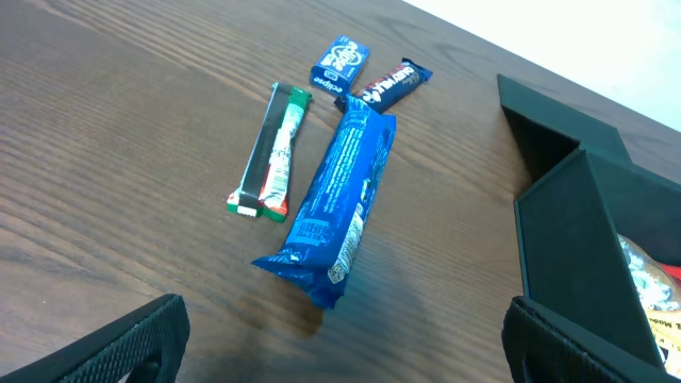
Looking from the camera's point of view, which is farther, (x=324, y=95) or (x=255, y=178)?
(x=324, y=95)

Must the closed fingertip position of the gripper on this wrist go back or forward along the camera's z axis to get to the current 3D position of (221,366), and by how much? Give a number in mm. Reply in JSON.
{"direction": "forward", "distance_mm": 84}

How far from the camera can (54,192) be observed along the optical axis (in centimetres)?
20.4

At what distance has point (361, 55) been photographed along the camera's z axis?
35.6 centimetres

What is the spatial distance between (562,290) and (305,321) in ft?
0.58

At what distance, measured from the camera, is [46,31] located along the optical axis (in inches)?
10.81

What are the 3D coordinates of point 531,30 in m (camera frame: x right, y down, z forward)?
(0.298, -0.257, 0.543)

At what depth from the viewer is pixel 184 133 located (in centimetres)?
25.8

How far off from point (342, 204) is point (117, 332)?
14.7 cm

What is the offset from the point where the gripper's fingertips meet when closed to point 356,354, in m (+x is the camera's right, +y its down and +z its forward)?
(0.009, 0.063, 0.109)

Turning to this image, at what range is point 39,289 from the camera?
0.17 m

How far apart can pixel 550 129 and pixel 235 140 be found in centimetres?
38.0

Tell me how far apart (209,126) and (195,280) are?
125 mm

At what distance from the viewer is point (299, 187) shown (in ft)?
0.85

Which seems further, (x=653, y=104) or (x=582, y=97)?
(x=653, y=104)

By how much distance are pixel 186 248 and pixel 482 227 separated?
234mm

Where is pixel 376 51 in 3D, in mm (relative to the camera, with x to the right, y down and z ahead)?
(40, -171, 418)

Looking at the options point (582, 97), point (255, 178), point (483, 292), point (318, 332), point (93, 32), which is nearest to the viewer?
point (318, 332)

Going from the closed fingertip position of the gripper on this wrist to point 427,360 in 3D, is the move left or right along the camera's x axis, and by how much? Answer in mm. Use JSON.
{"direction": "right", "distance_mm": 54}

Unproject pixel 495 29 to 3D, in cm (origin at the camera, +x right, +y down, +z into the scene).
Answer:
(24.5, -26.3, 55.2)

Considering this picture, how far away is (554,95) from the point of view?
513 mm

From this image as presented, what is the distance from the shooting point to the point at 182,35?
0.32 meters

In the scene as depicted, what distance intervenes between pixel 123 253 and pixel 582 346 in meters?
0.22

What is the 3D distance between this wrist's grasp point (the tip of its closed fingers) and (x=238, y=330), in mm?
120

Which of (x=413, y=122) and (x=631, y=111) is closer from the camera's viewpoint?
(x=413, y=122)

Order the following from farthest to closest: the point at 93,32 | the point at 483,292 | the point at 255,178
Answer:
the point at 93,32, the point at 483,292, the point at 255,178

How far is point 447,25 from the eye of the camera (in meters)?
0.54
